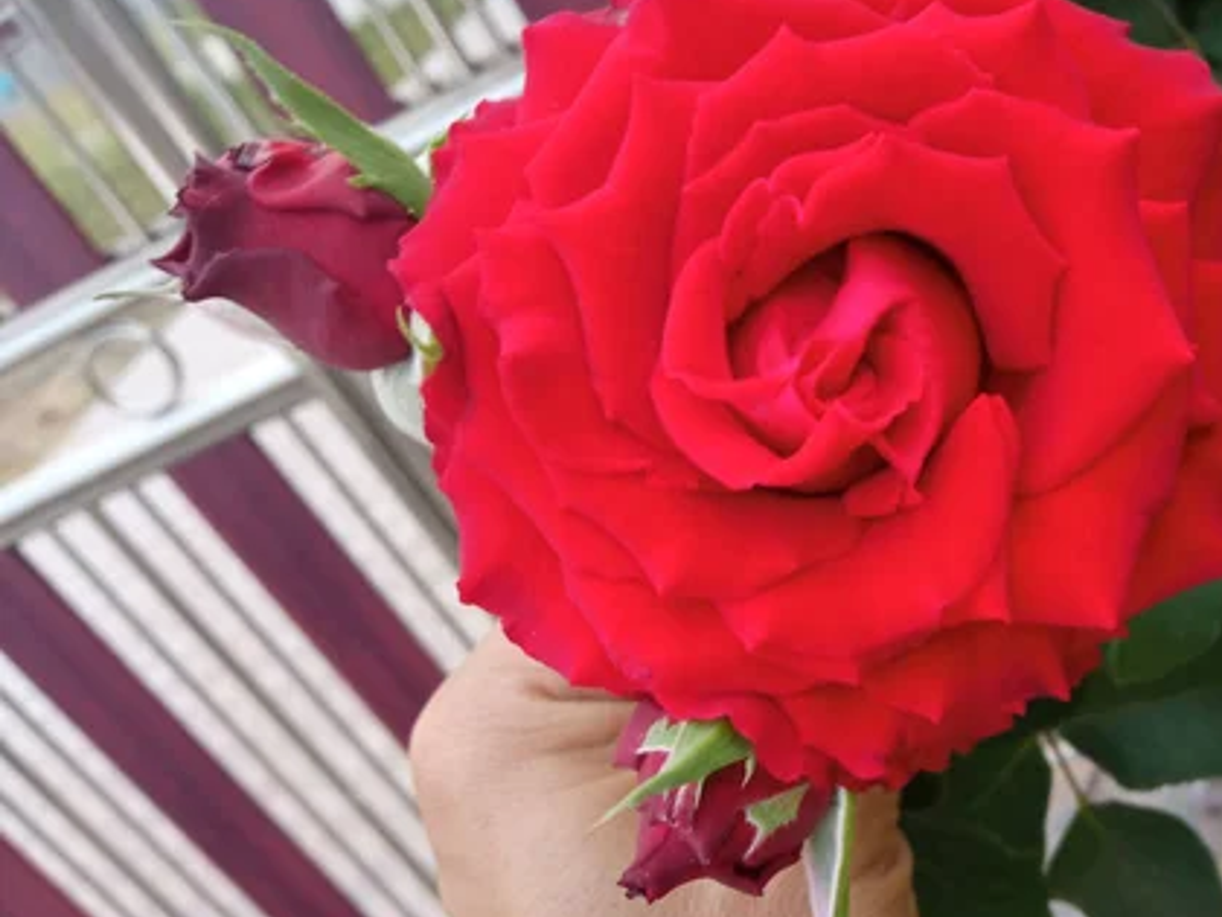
Q: how far is it the red rose located at (853, 339) to the small green leaflet located at (833, 903)
Measure in inches. Roughly is fine.
A: 4
